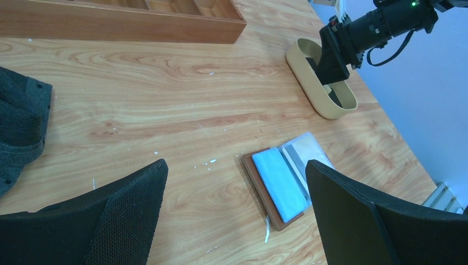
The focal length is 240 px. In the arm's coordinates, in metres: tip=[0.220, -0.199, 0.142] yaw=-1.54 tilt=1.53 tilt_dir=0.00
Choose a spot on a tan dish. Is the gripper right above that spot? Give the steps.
Tan dish: at (320, 100)
Where the gripper would land: (174, 220)
Gap right in the image ≈ 0.232 m
Gap up in the image ≈ 0.257 m
Image right, in the arm's axes = (cos(yaw), sin(yaw)) = (cos(-1.54), sin(-1.54)) = (0.031, -1.000)
Image up, in the arm's axes = (-sin(yaw), cos(yaw)) = (1.000, 0.031)
Move = gap right × image right + gap up × image up = 0.232 × (0.031, -1.000) + 0.257 × (1.000, 0.031) = (0.264, -0.224) m
New position = tip + move = (0.220, -0.199) + (0.264, -0.224) = (0.484, -0.423) m
Distance to move = √(0.264² + (-0.224)²) = 0.346 m
Lined up (within 0.02 m)? 0.346 ≥ 0.02, so no
